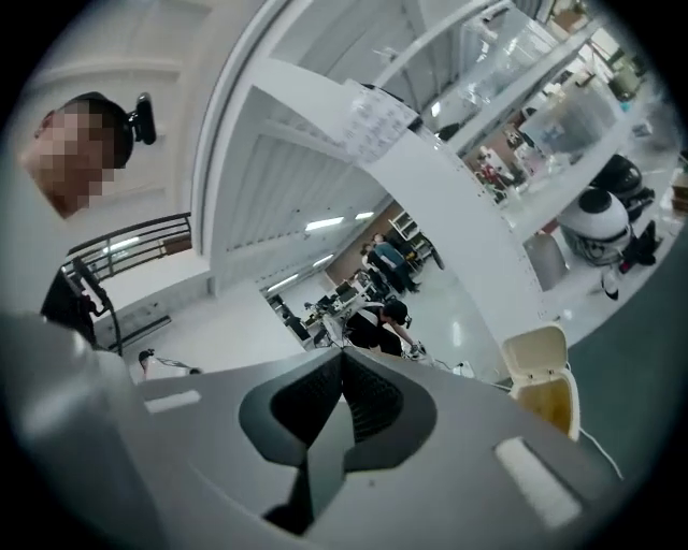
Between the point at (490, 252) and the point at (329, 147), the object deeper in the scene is the point at (329, 147).
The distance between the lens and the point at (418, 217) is 53 cm.
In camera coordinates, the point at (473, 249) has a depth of 47 cm.
